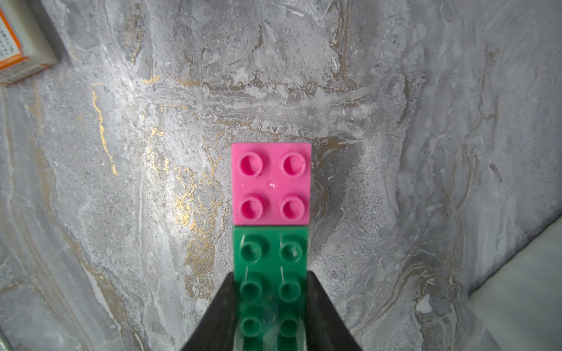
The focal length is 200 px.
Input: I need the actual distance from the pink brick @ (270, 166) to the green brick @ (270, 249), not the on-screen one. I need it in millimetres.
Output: 32
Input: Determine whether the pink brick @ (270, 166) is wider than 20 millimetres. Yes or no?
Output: Yes
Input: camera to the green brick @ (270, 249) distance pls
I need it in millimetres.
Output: 82
